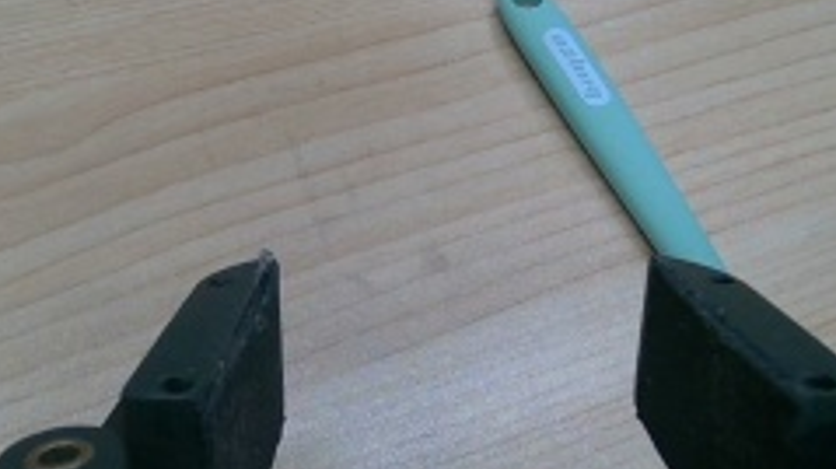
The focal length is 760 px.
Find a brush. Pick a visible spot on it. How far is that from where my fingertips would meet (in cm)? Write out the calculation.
Where the fingertips would meet: at (453, 286), depth ≈ 11.2 cm
Brush: at (603, 117), depth ≈ 17.2 cm
Forward = object depth - fingertip depth = 17.2 - 11.2 = 6.0 cm
Right of the fingertips ≈ 3.9 cm
Down from the fingertips ≈ -3.7 cm
Straight-line distance = √(forward² + right² + down²) = √(6.0² + 3.9² + (-3.7)²) = 8.1 cm
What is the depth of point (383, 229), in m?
0.165
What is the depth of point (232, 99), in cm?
17.9
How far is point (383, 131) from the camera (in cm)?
17.7
